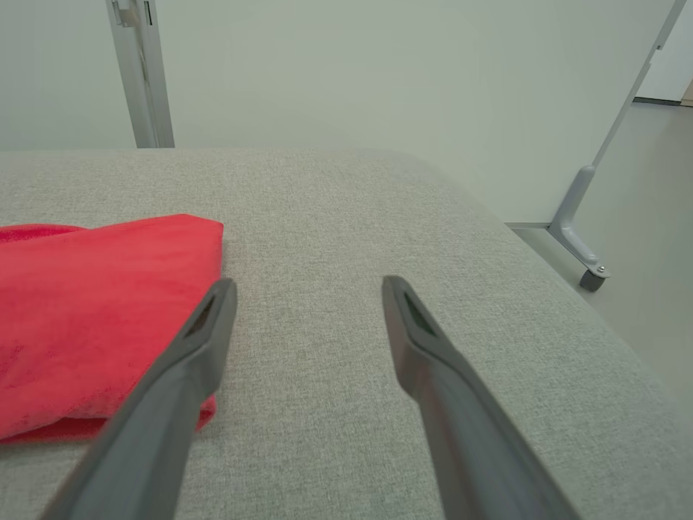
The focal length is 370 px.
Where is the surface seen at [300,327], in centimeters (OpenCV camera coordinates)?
(-2.9, 4.2, 22.9)

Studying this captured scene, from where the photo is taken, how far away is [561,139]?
0.883m

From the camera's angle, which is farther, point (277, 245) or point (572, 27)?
point (572, 27)

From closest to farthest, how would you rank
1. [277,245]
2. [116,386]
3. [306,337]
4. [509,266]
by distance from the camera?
[116,386]
[306,337]
[277,245]
[509,266]

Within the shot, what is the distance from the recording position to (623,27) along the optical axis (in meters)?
0.751

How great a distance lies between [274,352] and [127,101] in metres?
0.654

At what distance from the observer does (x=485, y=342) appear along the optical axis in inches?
9.87

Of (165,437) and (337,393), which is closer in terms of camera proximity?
(165,437)

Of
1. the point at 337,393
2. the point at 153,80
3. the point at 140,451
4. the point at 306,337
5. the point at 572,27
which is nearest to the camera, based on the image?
the point at 140,451

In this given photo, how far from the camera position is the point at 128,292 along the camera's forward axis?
0.590 feet

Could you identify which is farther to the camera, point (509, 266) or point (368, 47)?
point (368, 47)

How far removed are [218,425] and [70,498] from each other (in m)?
0.139

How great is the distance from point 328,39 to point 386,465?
27.15 inches

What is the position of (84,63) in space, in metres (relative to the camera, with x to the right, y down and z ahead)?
(-0.452, -0.344, 0.573)

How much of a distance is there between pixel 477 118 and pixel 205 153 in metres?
0.609

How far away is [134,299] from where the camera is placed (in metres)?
0.176

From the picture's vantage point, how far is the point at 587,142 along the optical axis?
2.959 feet

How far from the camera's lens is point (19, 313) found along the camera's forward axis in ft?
0.519

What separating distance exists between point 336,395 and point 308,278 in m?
0.090

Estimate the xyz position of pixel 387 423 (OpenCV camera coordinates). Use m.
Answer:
(0.021, 0.084, 0.195)

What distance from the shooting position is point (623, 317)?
915 mm

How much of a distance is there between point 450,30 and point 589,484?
731mm

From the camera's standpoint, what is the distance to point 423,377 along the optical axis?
0.083 m
